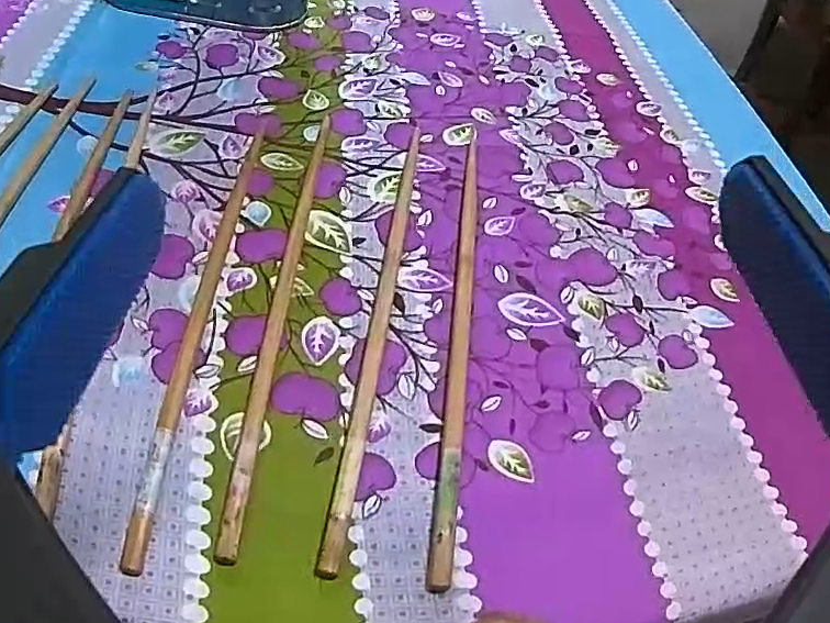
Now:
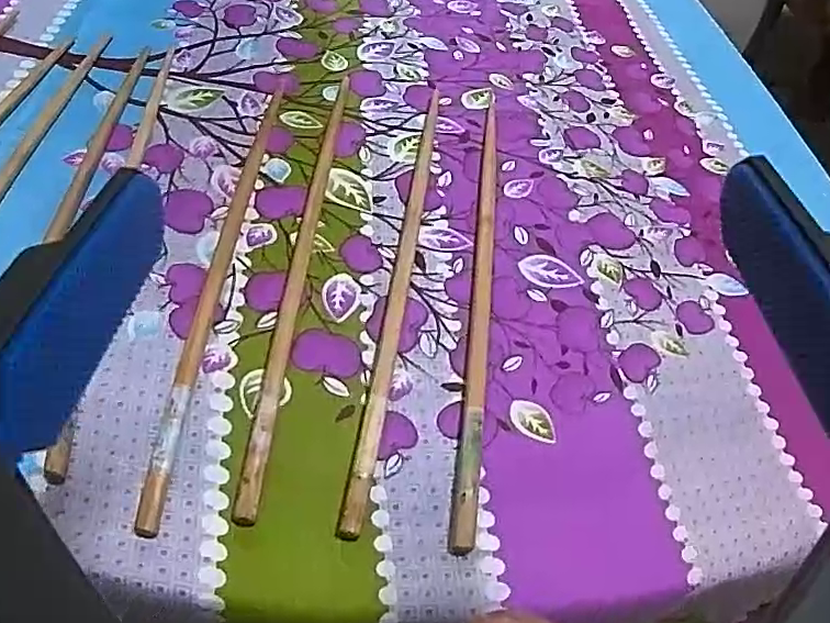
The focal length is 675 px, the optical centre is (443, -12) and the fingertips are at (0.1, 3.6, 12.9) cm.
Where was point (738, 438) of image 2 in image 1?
[720, 472]
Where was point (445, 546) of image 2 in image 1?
[423, 585]
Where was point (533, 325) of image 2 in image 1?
[512, 365]
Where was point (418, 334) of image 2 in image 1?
[397, 376]
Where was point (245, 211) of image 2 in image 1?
[226, 255]
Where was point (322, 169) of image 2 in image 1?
[302, 211]
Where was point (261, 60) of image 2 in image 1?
[243, 101]
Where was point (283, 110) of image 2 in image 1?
[264, 152]
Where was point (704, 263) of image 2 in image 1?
[688, 296]
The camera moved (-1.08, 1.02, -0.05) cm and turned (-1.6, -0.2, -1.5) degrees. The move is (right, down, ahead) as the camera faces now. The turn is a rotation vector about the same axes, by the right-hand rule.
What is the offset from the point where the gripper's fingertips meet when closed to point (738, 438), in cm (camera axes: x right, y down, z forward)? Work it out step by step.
In image 1: (720, 472)
Lens distortion: too large to triangulate
Depth by eye ≈ 19.6 cm
Right of the camera ≈ 11.2 cm
Down from the camera ≈ 17.1 cm
Offset = (right, down, depth) − fingertips = (11.2, 17.1, 19.6) − (0.1, 3.6, 12.9) = (11.1, 13.5, 6.7) cm
If I closed now, would that point be between the fingertips? no
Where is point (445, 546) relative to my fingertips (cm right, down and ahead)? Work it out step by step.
In image 1: (423, 585)
Lens distortion: too large to triangulate
Depth by eye ≈ 15.0 cm
Right of the camera ≈ 0.1 cm
Down from the camera ≈ 16.7 cm
Offset = (right, down, depth) − fingertips = (0.1, 16.7, 15.0) − (0.1, 3.6, 12.9) = (0.0, 13.1, 2.1) cm
If I closed now, would that point be between the fingertips? no
